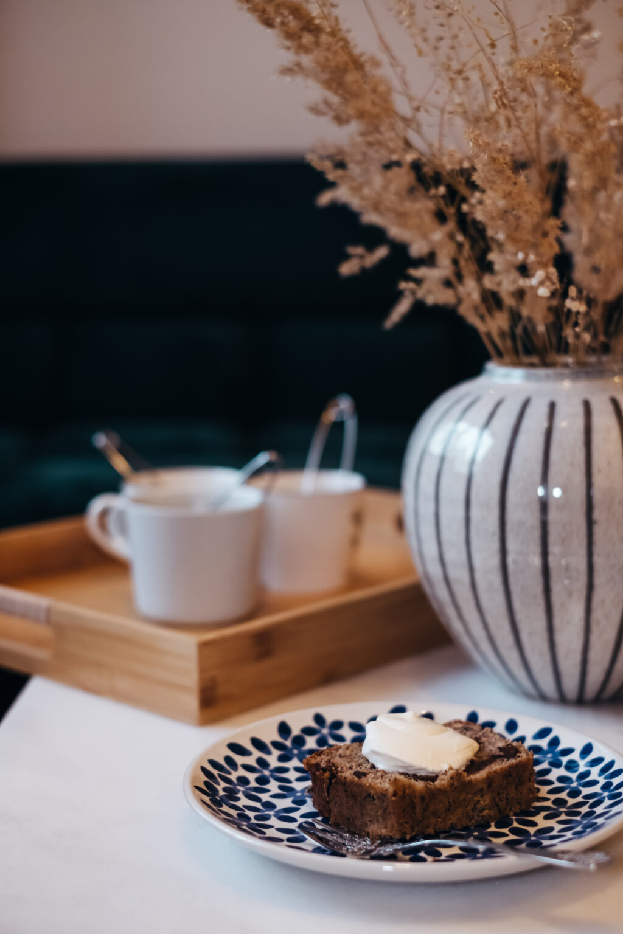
Next: overall length of the dollop of butter at x=415, y=744. I need it in cm. Number only.
5.0

How long is the slice of banana bread at x=422, y=793, measured along its longest visible side (cm)? Number only.
9.7

What's the white ceramic cup at x=183, y=549's width (cm)? Number only.
10.5

Which object, the slice of banana bread at x=422, y=793 or the white ceramic cup at x=183, y=549, has more distance to the camera?
white ceramic cup

